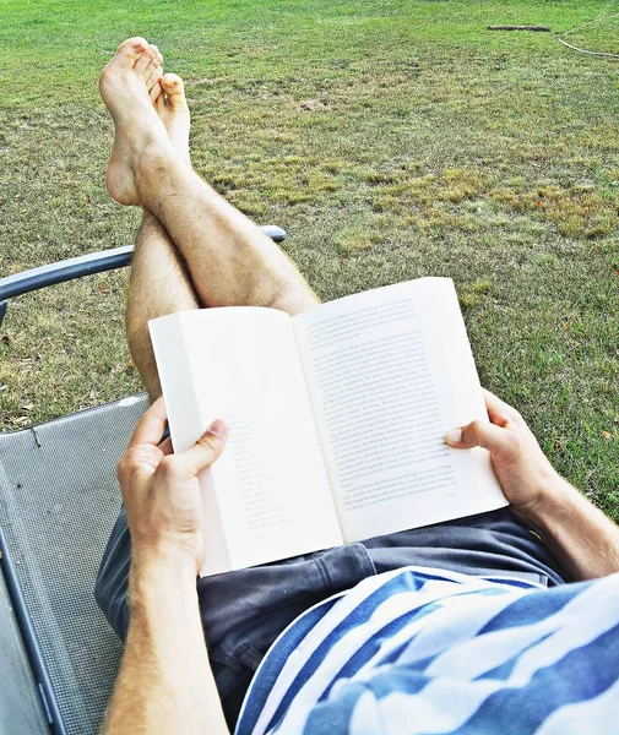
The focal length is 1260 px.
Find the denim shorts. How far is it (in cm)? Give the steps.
Pixel: (316, 578)
Endpoints: (110, 622), (541, 542)
Size in the image = sqrt((541 - 110)^2 + (622 - 542)^2) = 438 px
Actual size: about 35.8 cm
Distance = focal length * actual size / size in the image = 1260 * 35.8 / 438 = 103.0 cm
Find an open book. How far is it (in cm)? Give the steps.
Pixel: (326, 418)
Endpoints: (172, 430), (483, 408)
Size in the image = sqrt((483 - 172)^2 + (430 - 408)^2) = 312 px
Actual size: about 26.8 cm
Distance = focal length * actual size / size in the image = 1260 * 26.8 / 312 = 108.2 cm
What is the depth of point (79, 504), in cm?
137.0
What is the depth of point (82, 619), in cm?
122.8
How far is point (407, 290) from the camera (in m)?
1.121
